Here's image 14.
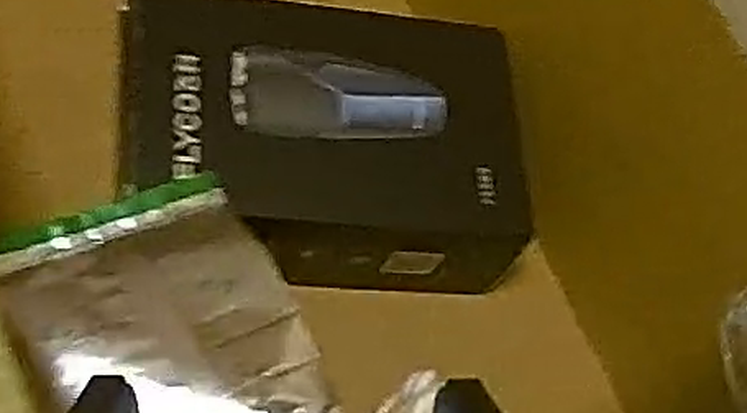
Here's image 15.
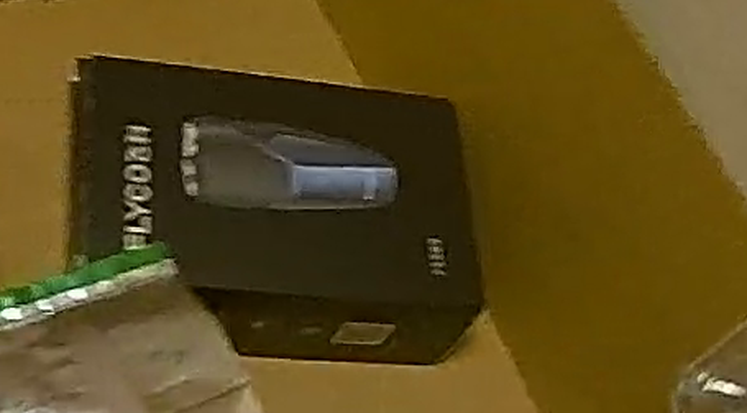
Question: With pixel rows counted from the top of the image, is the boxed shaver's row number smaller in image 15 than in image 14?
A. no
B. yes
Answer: A

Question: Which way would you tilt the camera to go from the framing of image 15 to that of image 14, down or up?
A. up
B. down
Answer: B

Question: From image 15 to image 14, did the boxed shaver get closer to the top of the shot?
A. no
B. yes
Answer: B

